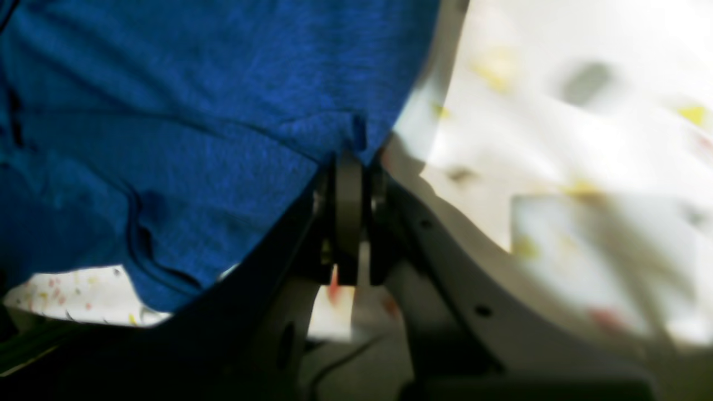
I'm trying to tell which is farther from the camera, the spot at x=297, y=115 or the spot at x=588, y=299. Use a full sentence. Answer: Of the spot at x=297, y=115 and the spot at x=588, y=299, the one sitting further away is the spot at x=297, y=115.
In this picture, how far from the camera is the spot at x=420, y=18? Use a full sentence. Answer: Along the camera's viewing axis, the spot at x=420, y=18 is 3.8 in out.
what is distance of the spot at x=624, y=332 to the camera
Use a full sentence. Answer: Along the camera's viewing axis, the spot at x=624, y=332 is 3.5 in out.
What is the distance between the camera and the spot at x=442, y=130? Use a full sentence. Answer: Measured from the camera, the spot at x=442, y=130 is 4.0 in away.
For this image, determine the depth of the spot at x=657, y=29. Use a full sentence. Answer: Relative to the camera, the spot at x=657, y=29 sits at a depth of 2.9 in.
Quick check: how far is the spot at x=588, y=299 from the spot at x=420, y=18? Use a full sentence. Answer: The distance of the spot at x=588, y=299 from the spot at x=420, y=18 is about 4.0 in.
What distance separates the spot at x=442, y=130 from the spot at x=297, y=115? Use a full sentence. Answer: Measured point to point, the spot at x=442, y=130 and the spot at x=297, y=115 are 2.1 in apart.
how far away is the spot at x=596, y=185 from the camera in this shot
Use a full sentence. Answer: Looking through the camera, the spot at x=596, y=185 is about 3.4 in away.
